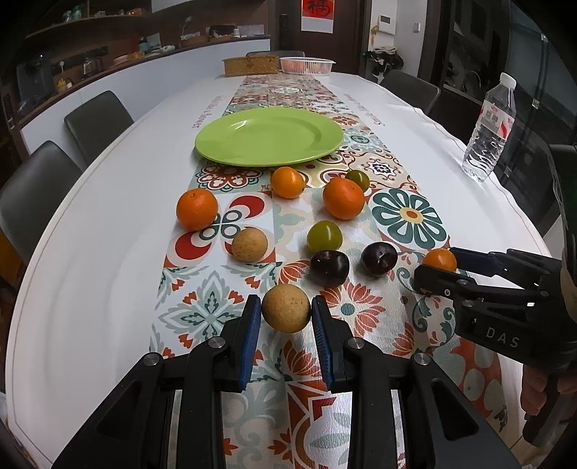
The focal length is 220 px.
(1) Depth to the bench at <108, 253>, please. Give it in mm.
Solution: Roughly 178mm
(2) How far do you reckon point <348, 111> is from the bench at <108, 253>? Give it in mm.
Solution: Roughly 509mm
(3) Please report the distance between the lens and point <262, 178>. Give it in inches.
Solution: Roughly 9.5in
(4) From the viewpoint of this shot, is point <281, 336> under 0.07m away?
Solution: No
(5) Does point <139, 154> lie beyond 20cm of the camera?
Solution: Yes
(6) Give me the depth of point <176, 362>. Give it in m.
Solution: Roughly 0.066m
